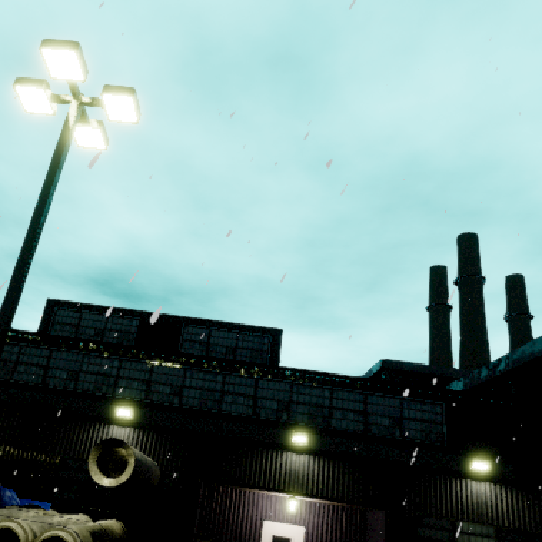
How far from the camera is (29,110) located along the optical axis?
9.39 m

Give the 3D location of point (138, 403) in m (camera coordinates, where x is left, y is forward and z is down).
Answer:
(4.75, 15.32, 4.80)

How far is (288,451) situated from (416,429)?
15.0 ft

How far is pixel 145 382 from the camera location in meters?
15.8

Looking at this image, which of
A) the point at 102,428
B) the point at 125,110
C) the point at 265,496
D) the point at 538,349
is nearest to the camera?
the point at 125,110

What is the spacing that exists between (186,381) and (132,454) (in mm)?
6322

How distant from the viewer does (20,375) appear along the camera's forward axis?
15400 millimetres

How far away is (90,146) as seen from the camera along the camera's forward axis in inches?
402

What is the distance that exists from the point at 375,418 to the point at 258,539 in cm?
603

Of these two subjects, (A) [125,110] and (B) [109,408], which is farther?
(B) [109,408]

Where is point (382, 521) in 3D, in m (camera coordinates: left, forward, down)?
(-3.58, 14.74, 8.27)

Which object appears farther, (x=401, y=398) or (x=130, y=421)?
(x=401, y=398)

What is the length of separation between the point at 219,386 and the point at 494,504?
31.8 ft

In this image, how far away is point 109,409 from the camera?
15.1 m

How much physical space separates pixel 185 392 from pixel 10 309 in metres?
9.80

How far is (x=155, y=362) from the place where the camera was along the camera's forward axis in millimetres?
16157

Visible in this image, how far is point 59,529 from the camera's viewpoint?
334 inches

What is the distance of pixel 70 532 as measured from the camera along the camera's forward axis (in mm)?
8498

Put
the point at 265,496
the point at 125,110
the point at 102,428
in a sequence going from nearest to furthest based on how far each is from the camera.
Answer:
1. the point at 125,110
2. the point at 102,428
3. the point at 265,496

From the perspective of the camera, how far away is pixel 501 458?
52.4ft

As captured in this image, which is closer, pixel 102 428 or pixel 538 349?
pixel 102 428

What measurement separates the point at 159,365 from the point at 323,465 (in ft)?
22.1

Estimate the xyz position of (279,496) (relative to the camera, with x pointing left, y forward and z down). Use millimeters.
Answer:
(-281, 16245, 8444)
